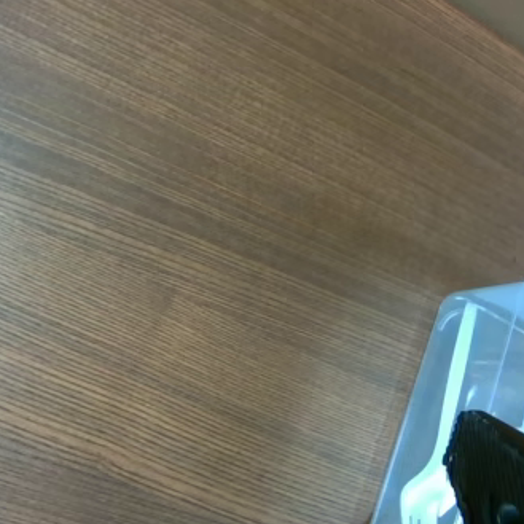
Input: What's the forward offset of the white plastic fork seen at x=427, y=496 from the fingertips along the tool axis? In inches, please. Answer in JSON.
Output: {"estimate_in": 5.7}
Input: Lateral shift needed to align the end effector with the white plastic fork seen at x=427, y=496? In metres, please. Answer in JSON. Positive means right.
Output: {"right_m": 0.132}
